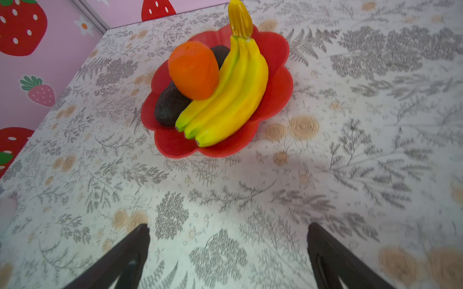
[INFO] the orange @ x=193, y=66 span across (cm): 6.7
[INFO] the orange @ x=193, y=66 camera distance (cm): 21.5
